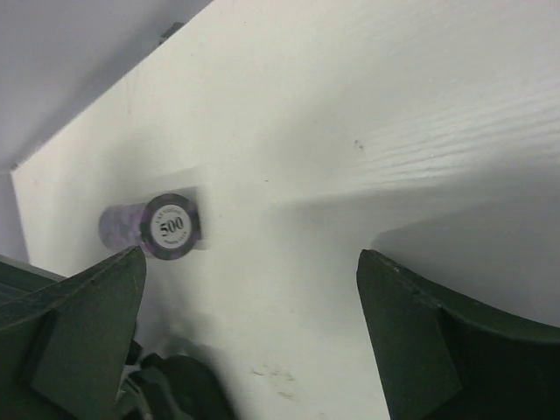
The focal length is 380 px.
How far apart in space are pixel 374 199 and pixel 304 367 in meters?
0.094

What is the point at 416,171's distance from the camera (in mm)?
133

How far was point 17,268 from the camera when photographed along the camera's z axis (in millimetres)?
217

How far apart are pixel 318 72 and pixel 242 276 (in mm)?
114

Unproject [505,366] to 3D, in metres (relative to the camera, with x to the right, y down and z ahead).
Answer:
(0.037, 0.026, 0.064)

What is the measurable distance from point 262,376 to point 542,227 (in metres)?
0.158

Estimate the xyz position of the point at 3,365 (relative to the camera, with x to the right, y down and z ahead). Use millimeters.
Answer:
(-48, 27, 63)

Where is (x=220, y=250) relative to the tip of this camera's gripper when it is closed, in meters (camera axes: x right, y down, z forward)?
(-0.023, 0.006, 0.072)

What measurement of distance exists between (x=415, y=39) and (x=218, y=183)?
12.4 cm

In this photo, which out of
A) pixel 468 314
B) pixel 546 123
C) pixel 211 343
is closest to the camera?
pixel 468 314

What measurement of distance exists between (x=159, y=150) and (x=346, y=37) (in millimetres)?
155

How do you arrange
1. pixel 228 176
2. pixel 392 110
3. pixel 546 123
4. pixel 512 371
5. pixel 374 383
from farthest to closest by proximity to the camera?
pixel 228 176 > pixel 374 383 > pixel 392 110 > pixel 546 123 > pixel 512 371

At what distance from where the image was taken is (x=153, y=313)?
299 mm

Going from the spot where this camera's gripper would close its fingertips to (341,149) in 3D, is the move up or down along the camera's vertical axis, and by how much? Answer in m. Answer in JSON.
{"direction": "up", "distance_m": 0.042}

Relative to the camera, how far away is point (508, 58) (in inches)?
4.31

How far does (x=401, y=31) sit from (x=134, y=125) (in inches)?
8.18

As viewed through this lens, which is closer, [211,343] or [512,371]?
[512,371]

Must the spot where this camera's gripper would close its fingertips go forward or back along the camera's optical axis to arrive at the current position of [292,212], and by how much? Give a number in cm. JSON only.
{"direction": "forward", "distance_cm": 2.8}

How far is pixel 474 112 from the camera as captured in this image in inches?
4.63

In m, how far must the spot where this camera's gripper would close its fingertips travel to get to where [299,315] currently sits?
0.052

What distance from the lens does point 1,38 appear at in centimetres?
22.7

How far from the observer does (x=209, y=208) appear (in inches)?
8.76

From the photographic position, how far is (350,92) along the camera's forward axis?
0.479ft

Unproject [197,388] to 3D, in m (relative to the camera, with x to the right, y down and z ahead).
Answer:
(-0.051, 0.109, 0.228)

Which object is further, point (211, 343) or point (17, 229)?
point (17, 229)

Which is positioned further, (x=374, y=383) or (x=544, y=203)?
(x=374, y=383)

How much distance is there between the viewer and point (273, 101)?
174 mm
